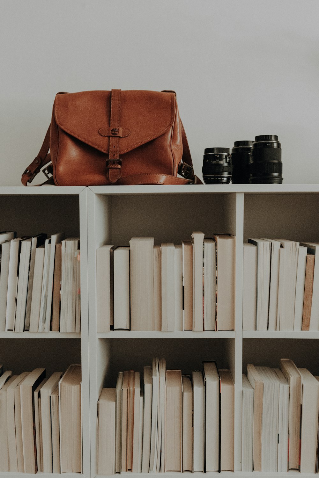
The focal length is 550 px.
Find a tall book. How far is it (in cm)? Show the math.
Position in the image: (212, 416)
Edges: (211, 362), (212, 471)
Size in the image = √((212 - 211)² + (471 - 362)²) = 109 px
Real size ≈ 25.0 cm
Distance = focal length · real size / size in the image = 550 · 25.0 / 109 = 126.1 cm
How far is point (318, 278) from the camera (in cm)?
125.2
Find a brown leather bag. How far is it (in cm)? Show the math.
Position in the image: (114, 140)
Edges: (43, 143), (186, 138)
Size in the image = √((186 - 43)² + (143 - 138)²) = 143 px
Real size ≈ 32.9 cm
Distance = focal length · real size / size in the image = 550 · 32.9 / 143 = 126.5 cm
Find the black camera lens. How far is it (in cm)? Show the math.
Position in the image: (266, 160)
Edges: (265, 183), (267, 134)
Size in the image = √((267 - 265)² + (183 - 134)²) = 49 px
Real size ≈ 11.1 cm
Distance = focal length · real size / size in the image = 550 · 11.1 / 49 = 124.6 cm
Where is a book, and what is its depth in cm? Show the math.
Position in the image: (293, 410)
Edges: (291, 360), (295, 468)
Size in the image = √((295 - 291)² + (468 - 360)²) = 108 px
Real size ≈ 24.9 cm
Distance = focal length · real size / size in the image = 550 · 24.9 / 108 = 126.8 cm
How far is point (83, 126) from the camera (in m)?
1.255
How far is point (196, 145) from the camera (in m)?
1.461
